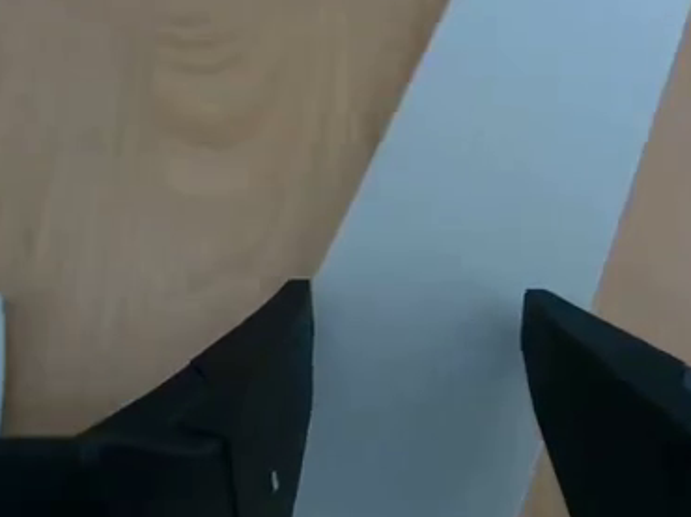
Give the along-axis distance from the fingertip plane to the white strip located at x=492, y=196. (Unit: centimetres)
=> 1.7 cm
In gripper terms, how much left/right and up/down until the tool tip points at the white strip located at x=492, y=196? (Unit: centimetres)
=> 1.6 cm right, 1.6 cm up
